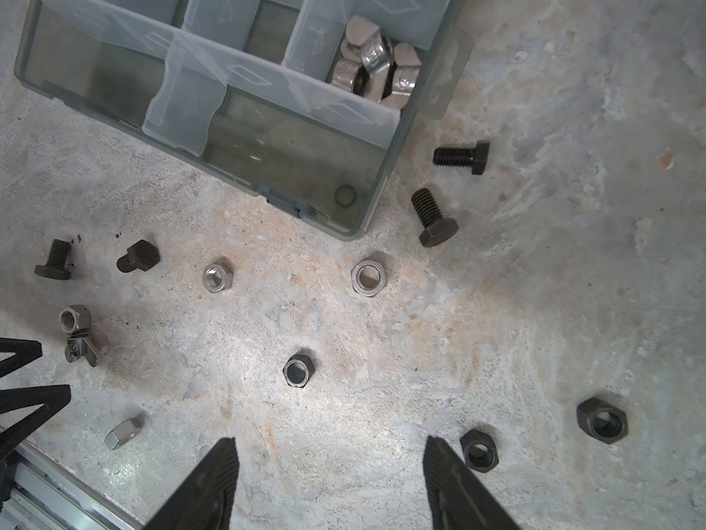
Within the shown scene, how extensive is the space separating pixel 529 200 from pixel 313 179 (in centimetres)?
14.7

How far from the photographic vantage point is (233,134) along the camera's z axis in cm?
24.0

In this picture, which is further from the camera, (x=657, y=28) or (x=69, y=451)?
(x=69, y=451)

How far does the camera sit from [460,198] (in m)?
0.21

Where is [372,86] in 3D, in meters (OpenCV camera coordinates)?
(0.012, -0.111, 0.209)

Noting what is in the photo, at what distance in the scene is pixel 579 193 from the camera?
201 mm

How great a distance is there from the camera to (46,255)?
0.27 metres

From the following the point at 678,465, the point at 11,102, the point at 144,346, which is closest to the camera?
the point at 678,465

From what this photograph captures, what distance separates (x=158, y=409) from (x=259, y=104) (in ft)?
0.86

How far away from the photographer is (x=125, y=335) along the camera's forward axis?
0.26 m

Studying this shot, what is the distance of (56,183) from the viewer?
27.3 centimetres

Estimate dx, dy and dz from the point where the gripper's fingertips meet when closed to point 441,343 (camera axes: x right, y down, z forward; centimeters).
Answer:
(7.0, -0.4, 12.2)

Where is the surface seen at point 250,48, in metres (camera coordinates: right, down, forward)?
(-0.082, -0.159, 0.239)

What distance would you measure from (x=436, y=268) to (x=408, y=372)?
72 mm

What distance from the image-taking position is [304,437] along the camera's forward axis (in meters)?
0.23

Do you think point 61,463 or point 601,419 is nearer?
point 601,419

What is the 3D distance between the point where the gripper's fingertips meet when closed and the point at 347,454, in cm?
15.3

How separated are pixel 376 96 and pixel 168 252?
0.21 m

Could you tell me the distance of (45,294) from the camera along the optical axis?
27.4 centimetres

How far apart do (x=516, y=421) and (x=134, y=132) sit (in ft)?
1.06

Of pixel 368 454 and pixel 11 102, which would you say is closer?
pixel 368 454

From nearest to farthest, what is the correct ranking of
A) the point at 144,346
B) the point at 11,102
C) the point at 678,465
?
the point at 678,465
the point at 144,346
the point at 11,102

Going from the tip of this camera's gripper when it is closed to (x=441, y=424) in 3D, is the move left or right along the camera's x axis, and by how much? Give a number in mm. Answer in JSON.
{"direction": "right", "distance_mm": 71}

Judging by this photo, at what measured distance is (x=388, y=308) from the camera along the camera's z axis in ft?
0.72

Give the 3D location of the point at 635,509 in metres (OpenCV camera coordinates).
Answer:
(0.176, 0.142, 0.191)

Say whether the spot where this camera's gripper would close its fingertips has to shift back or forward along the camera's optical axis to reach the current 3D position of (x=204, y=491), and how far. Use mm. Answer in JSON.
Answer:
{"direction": "back", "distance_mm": 28}

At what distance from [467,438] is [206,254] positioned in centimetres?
23.8
